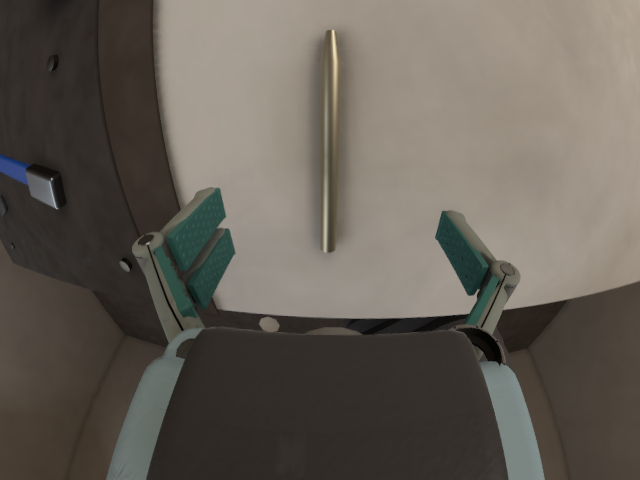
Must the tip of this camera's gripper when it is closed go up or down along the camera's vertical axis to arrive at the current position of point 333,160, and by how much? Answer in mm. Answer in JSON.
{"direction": "up", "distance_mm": 38}

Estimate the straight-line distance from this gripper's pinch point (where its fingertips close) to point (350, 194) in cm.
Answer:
4.4

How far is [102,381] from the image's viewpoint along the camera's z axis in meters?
1.459

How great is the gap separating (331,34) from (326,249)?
0.473ft

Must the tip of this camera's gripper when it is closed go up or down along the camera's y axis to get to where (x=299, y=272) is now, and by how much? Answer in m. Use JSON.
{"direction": "down", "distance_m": 0.038}

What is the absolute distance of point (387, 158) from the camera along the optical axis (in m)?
0.151

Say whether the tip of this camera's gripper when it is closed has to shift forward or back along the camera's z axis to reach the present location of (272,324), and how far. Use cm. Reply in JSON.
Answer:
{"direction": "back", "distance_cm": 10.6}

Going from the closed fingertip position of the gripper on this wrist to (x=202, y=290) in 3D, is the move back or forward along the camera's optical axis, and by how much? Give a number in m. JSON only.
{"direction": "back", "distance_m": 0.027}

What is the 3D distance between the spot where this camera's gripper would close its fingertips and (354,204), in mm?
47

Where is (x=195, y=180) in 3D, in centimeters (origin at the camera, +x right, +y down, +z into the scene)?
(-9.4, -4.5, 16.6)

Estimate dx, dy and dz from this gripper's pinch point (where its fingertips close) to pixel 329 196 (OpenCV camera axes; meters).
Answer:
(-0.001, -0.018, 0.025)

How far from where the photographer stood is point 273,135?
14.6 centimetres

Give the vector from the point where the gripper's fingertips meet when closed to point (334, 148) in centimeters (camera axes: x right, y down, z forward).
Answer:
(0.1, -4.5, 0.7)

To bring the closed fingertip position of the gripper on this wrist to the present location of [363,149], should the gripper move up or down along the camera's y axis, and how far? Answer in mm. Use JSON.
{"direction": "up", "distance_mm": 48}

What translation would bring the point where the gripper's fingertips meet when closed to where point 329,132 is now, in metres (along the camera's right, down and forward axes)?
(-0.002, -0.053, 0.001)

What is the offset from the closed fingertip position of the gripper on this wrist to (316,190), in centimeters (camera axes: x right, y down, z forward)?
(-1.0, -2.4, 3.6)

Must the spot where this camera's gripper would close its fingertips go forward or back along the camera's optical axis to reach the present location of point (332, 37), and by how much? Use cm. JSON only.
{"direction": "back", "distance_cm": 3.0}

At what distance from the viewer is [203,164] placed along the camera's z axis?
0.158 meters
